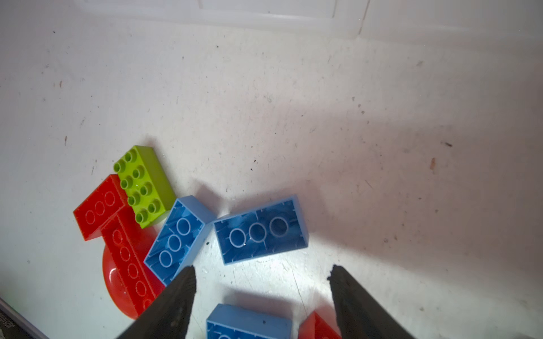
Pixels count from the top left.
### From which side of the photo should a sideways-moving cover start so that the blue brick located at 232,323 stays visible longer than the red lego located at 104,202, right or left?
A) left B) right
A)

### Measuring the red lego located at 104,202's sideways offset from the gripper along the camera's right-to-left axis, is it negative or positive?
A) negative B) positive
B)

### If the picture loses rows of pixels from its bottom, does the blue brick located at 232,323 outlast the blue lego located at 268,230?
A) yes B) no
B)

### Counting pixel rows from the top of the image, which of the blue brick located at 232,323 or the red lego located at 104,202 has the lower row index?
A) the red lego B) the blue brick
A)

